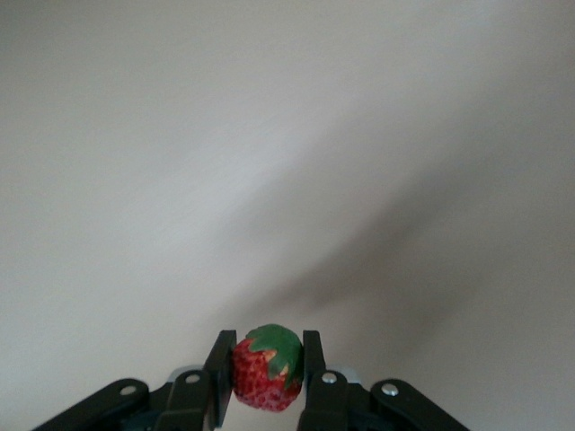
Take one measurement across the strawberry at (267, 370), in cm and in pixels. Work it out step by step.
Real size ≈ 3.2 cm
Endpoints: (267, 325), (267, 409)
Apparent size = 409 - 325 = 84 px
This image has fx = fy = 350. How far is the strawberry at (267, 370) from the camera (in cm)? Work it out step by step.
Depth = focal length × real size / apparent size = 350 × 3.2 / 84 = 13.3 cm
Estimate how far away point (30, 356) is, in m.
0.249
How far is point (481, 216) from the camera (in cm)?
23.5
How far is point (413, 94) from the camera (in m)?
0.229
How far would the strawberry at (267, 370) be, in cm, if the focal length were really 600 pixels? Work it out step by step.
Depth = focal length × real size / apparent size = 600 × 3.2 / 84 = 22.9 cm
